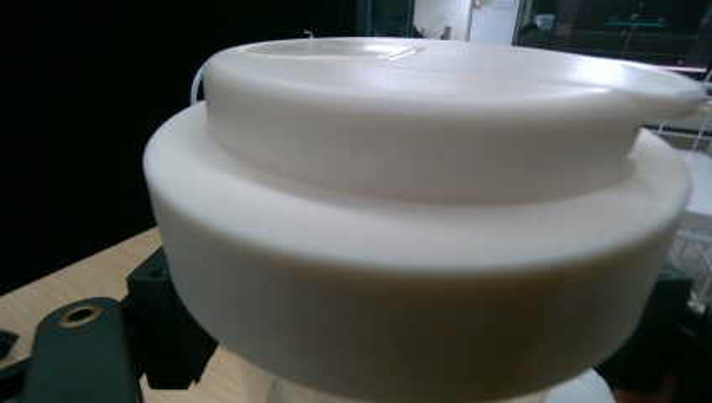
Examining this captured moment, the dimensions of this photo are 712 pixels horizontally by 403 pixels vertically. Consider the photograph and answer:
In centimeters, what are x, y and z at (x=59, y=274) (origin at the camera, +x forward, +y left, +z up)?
(44.4, 36.3, -9.0)

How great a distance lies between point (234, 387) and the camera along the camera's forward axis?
31.1 centimetres

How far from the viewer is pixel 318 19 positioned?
143.1 cm

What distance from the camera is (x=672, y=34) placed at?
59.58 inches

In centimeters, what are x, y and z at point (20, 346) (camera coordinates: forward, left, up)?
(34.6, 31.8, -13.9)

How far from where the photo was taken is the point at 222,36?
1.311 meters

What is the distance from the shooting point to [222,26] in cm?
130.0

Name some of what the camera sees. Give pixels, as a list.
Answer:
- white lidded cup (420, 219)

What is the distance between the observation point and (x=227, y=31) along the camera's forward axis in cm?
131.1

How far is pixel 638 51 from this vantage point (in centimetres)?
156.6

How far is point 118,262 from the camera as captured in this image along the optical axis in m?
0.473
